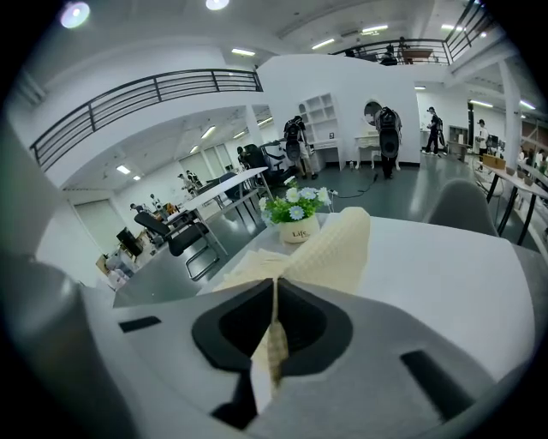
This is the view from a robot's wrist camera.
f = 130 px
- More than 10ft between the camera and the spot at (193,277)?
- No.
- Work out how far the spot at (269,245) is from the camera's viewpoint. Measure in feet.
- Around 1.4ft.
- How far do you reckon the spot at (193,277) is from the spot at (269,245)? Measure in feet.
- Around 5.1ft.
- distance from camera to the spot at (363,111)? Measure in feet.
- Around 7.1ft.
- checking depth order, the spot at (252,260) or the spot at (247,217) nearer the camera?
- The spot at (252,260).
